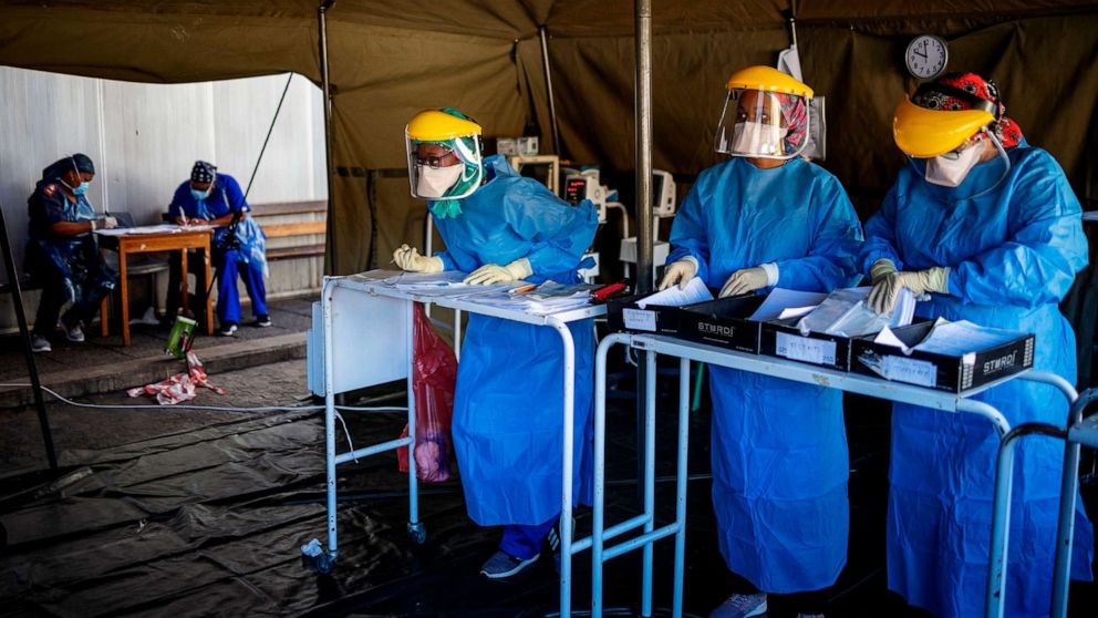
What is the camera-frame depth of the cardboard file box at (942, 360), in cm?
195.6
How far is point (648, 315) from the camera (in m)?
2.443
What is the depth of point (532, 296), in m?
2.738
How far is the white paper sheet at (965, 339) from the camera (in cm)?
211.1
